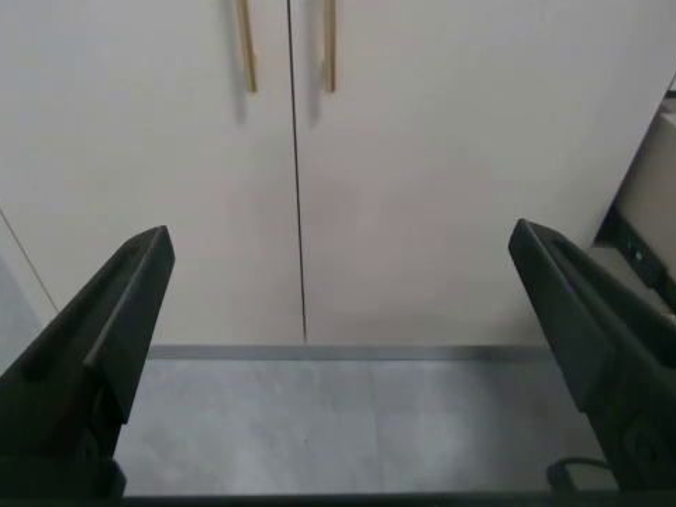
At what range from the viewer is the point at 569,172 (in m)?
0.58

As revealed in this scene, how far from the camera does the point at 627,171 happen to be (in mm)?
612

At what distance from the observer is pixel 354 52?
1.545 ft

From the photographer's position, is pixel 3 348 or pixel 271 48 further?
pixel 3 348

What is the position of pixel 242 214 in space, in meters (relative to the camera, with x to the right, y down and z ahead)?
(-0.127, -0.052, 0.602)

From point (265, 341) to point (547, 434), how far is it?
0.53 meters

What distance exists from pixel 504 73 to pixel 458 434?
603 mm

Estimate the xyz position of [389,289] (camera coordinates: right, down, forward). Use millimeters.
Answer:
(78, 55, 717)

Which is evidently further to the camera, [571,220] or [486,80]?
[571,220]

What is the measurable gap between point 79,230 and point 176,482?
43.9cm

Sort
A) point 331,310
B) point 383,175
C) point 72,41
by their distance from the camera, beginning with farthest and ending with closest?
point 331,310, point 383,175, point 72,41

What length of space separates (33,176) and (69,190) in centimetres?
4.4

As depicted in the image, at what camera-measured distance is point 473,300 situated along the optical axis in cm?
74.4

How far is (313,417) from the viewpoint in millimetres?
831

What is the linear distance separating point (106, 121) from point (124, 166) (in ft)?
0.19

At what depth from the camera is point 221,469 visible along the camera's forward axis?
0.75 meters

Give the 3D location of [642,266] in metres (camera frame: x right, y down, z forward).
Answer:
(0.377, 0.017, 0.585)

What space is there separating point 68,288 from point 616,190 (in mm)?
782

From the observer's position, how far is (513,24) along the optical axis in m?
0.46

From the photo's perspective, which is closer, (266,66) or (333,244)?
(266,66)

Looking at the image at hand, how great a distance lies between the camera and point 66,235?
1.989 ft

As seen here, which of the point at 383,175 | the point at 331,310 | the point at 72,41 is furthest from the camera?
the point at 331,310

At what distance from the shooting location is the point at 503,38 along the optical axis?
47.0cm
